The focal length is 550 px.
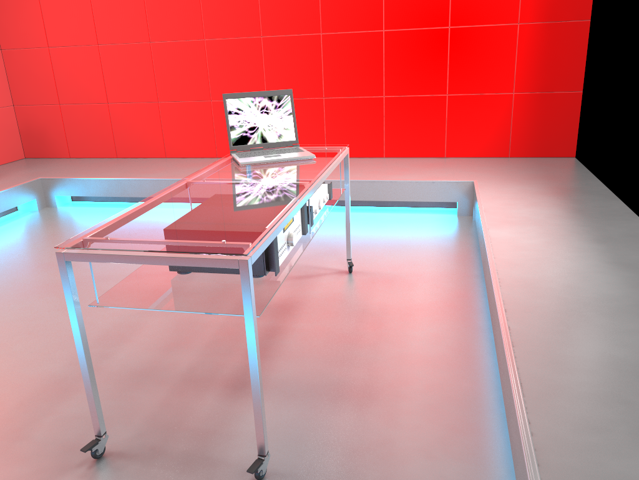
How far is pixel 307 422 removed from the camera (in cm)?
183

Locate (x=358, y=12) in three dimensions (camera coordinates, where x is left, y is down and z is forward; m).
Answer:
(-0.30, -1.77, 4.31)

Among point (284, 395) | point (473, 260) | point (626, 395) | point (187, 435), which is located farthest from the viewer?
point (473, 260)

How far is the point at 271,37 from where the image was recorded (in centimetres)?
452

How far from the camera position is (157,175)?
14.4 feet

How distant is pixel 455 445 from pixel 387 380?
0.40 metres

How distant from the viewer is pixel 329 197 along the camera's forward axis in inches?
100

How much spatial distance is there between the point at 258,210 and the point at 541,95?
3292 millimetres

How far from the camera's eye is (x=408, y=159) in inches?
180

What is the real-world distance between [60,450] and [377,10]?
3.73m

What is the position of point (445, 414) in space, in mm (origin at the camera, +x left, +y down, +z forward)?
(-418, 577, 1838)

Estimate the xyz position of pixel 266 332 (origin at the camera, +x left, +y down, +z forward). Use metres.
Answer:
(0.23, 0.40, 2.42)

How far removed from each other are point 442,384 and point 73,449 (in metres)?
1.25

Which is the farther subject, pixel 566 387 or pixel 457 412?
pixel 457 412

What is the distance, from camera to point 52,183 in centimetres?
449

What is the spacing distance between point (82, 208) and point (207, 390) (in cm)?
302

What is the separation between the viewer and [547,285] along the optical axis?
2.15m

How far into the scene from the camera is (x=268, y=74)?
182 inches

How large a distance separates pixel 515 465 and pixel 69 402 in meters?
1.51

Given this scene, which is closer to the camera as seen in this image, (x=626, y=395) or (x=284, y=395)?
(x=626, y=395)

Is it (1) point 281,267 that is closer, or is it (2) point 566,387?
(2) point 566,387

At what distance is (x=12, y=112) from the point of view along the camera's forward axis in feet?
17.1

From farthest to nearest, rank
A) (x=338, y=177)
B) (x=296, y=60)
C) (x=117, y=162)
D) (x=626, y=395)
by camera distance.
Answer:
(x=117, y=162) > (x=296, y=60) > (x=338, y=177) > (x=626, y=395)
